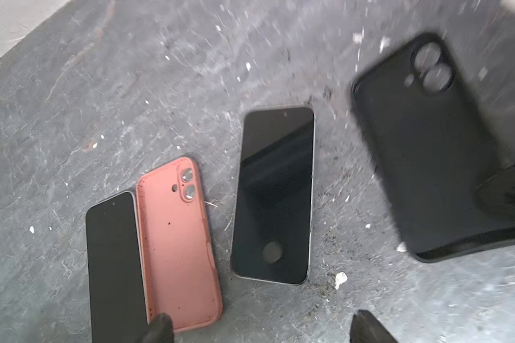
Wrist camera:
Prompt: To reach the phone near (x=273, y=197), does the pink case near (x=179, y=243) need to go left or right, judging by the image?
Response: right

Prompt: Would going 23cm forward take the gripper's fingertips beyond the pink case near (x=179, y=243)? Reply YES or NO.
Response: YES

